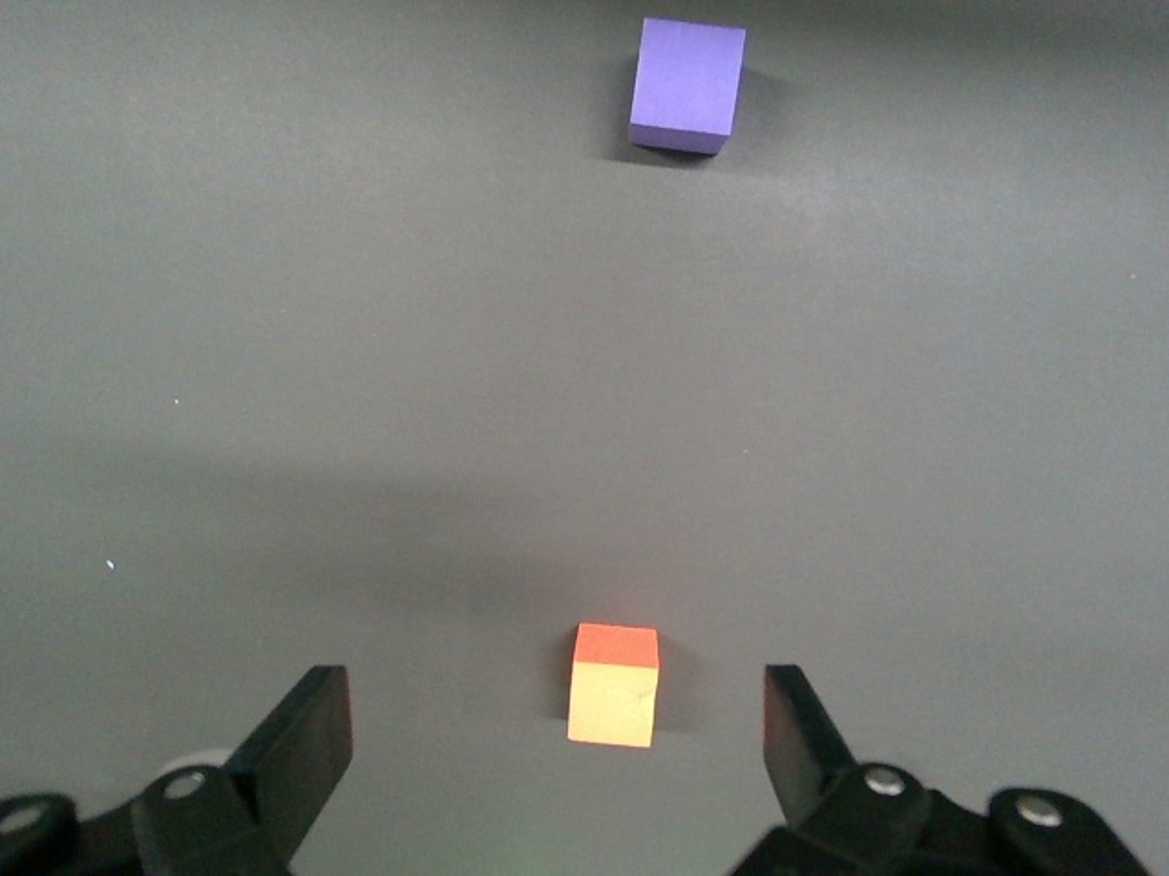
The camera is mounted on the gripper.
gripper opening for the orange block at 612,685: 0.06 metres
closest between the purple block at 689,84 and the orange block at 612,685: the purple block
